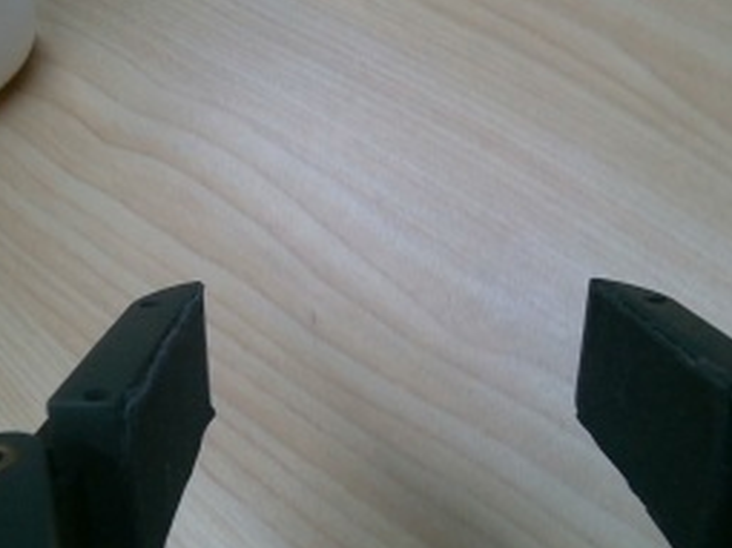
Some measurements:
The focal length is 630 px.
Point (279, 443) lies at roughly 6.3 in from the camera.
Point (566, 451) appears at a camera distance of 6.2 in.
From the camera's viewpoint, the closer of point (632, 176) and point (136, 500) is point (136, 500).
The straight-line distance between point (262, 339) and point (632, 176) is 4.7 in.
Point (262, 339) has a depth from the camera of 6.8 in.
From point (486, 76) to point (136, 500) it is 7.1 in.
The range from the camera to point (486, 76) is 8.2 in.
